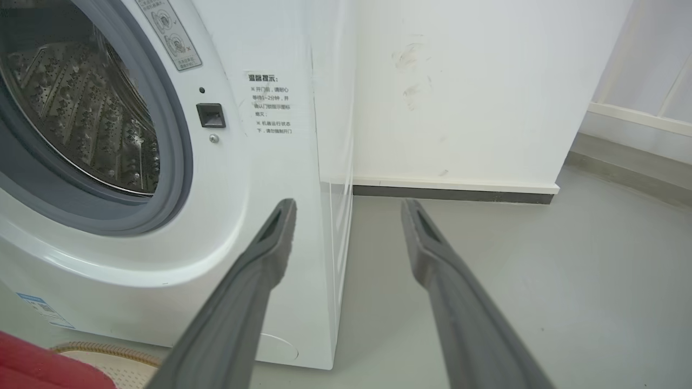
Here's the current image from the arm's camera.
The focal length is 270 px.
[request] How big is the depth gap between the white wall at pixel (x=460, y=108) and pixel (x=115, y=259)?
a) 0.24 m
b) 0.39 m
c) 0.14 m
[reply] b) 0.39 m
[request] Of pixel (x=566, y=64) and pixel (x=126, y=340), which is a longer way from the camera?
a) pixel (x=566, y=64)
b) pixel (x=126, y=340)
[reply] a) pixel (x=566, y=64)
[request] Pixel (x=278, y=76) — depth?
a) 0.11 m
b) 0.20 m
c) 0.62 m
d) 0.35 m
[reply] b) 0.20 m
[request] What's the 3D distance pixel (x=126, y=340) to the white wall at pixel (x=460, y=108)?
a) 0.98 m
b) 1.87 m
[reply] a) 0.98 m
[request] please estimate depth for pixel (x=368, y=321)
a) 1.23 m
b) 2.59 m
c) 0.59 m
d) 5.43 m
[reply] c) 0.59 m
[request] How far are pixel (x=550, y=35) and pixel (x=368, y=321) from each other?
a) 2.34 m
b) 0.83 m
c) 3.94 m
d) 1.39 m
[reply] b) 0.83 m
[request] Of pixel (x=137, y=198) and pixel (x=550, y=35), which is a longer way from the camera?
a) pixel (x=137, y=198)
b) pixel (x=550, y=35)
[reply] b) pixel (x=550, y=35)
